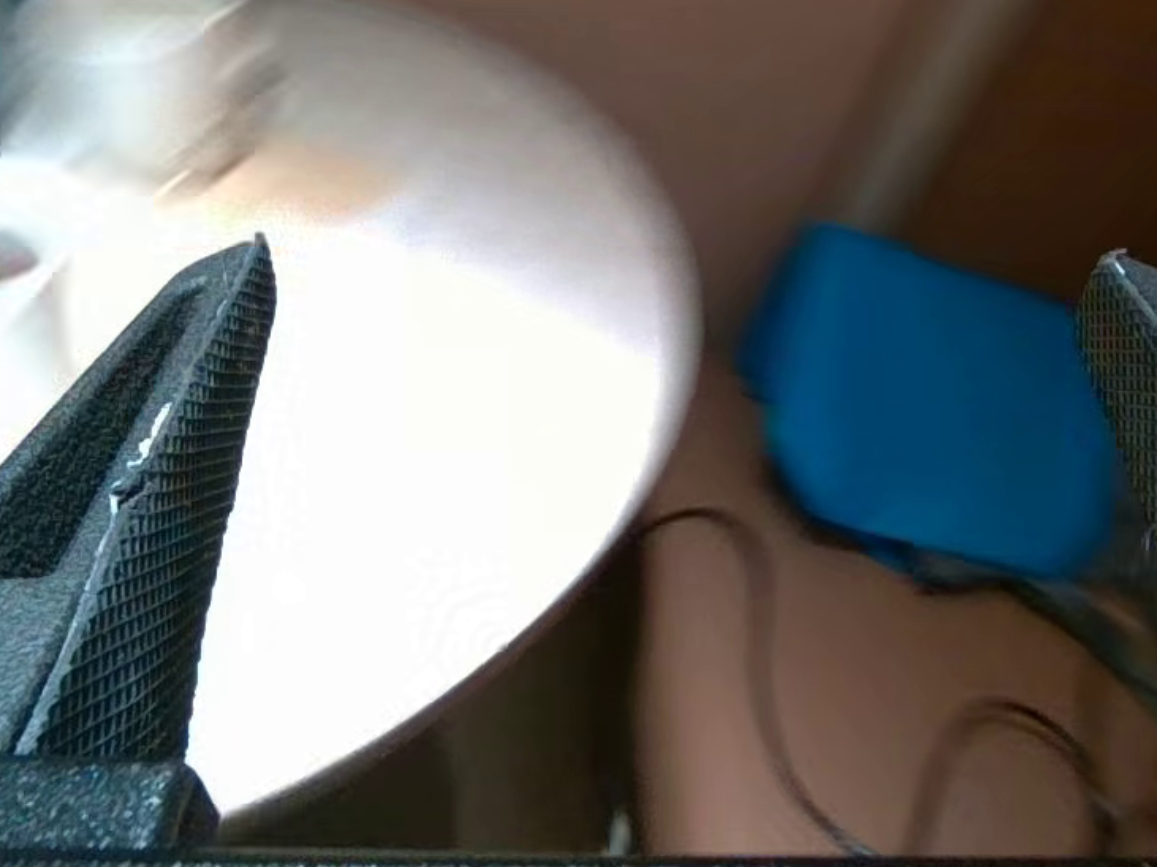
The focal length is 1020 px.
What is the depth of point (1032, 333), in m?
0.831
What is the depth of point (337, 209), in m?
0.555
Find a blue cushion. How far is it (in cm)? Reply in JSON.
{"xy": [928, 407], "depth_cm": 78.1}
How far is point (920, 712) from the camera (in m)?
0.694
